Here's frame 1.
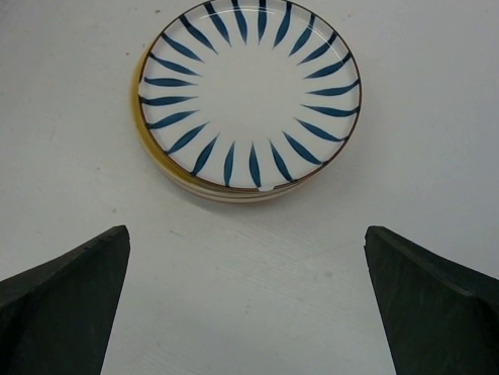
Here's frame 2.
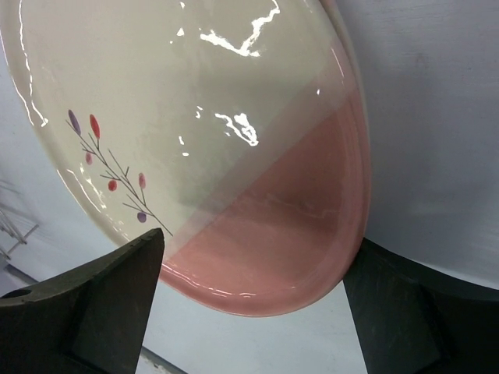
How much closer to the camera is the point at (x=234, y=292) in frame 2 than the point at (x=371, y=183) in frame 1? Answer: 21.8 cm
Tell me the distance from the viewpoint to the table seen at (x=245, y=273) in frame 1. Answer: 37.2 cm
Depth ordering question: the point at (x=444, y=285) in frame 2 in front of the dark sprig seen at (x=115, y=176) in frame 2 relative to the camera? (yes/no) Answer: yes
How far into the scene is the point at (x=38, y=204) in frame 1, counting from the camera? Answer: 38.1 cm
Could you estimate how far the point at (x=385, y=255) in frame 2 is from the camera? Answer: 10.3 cm
